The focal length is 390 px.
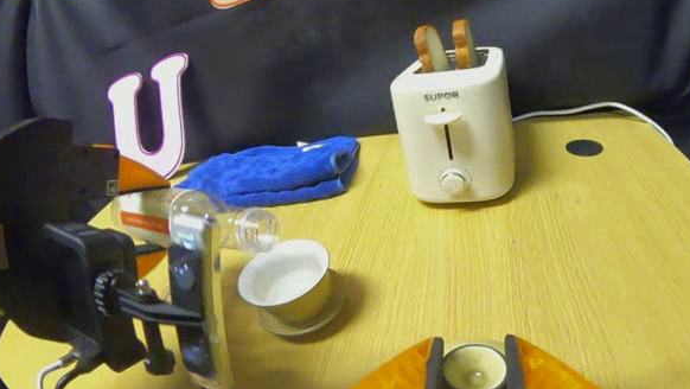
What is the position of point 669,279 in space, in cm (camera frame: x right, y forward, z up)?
(26.1, 22.5, -8.7)

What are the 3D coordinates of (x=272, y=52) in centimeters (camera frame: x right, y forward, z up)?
(-16.1, 69.9, 30.4)

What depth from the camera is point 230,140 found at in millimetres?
842

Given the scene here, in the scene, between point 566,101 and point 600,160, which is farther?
point 566,101

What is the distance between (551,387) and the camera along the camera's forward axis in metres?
0.09

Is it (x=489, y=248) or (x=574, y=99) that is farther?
(x=574, y=99)

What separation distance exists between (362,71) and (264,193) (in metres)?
0.30

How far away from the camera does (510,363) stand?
110 millimetres

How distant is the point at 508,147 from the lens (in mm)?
400

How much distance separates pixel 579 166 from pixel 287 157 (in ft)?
1.65

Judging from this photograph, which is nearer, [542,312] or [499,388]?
[499,388]

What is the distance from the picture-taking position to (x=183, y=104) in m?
0.80

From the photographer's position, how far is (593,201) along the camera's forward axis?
0.36 metres

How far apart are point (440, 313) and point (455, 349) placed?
0.599 ft

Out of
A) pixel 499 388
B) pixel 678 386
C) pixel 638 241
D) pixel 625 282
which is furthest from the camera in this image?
pixel 638 241

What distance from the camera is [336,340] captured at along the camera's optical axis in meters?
0.31

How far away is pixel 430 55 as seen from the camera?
45.0cm

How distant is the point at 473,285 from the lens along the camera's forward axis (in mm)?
320

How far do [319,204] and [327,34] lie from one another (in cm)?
35.4

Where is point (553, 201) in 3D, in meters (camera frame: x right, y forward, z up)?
(0.238, 0.392, -0.010)

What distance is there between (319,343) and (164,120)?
70.6 centimetres

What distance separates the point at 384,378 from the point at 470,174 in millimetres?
340

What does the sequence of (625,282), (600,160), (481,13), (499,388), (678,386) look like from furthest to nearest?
(481,13) → (600,160) → (625,282) → (678,386) → (499,388)
